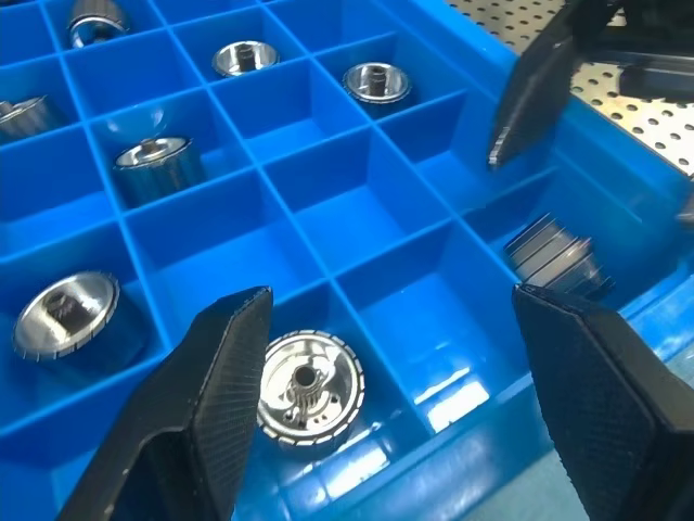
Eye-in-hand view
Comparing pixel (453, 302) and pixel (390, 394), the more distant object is pixel (453, 302).
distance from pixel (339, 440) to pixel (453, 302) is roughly 70 millimeters
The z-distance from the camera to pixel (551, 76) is 140 millimeters.
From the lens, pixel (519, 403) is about 108 millimeters away.
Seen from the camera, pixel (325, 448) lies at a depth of 135 millimeters.
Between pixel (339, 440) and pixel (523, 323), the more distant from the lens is pixel (339, 440).
